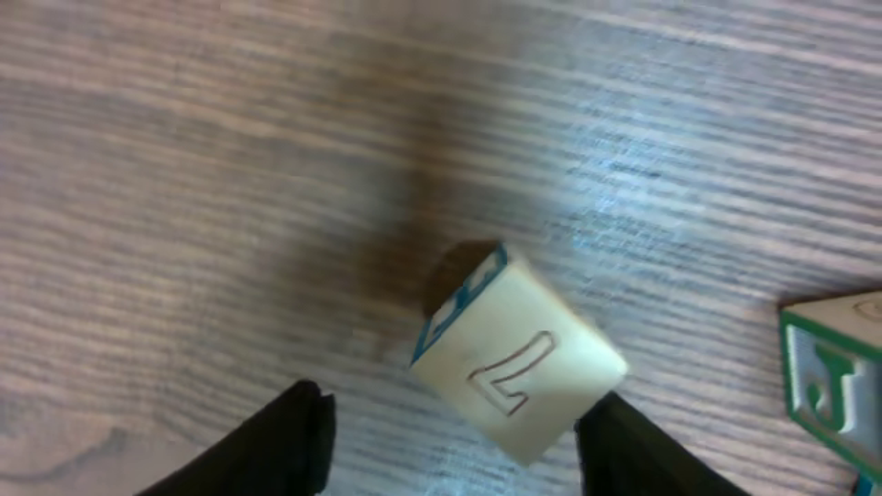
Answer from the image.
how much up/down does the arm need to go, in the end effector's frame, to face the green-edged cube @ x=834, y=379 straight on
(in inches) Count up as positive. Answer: 0.3
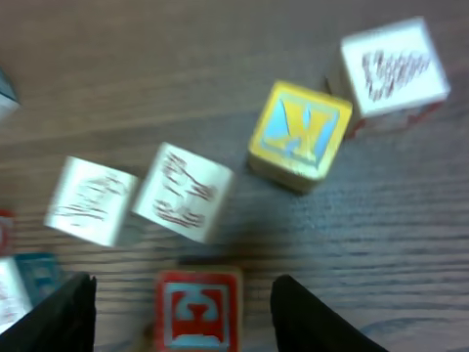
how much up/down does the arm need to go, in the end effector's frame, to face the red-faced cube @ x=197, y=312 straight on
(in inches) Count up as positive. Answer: -0.7
